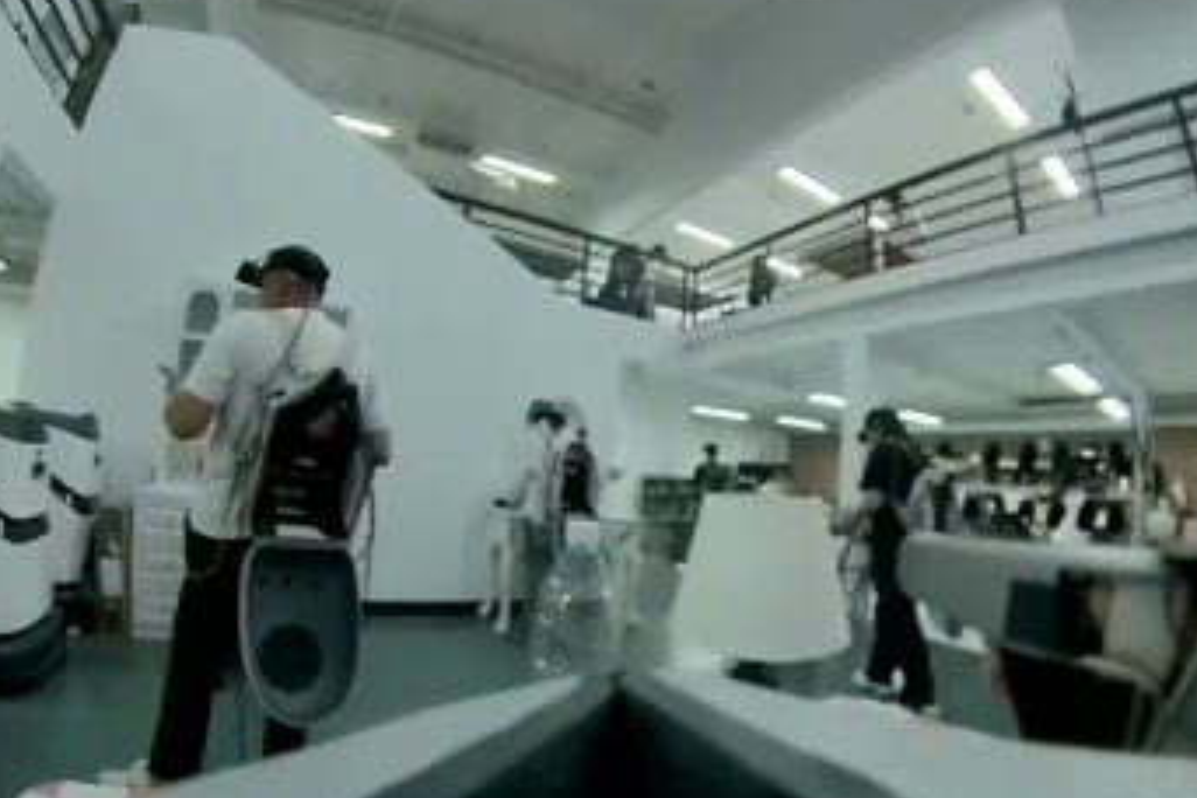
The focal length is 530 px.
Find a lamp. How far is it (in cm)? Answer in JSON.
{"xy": [761, 593], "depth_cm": 51.3}
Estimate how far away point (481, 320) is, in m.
3.183
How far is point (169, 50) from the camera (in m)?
2.180
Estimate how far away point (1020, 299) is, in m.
2.657
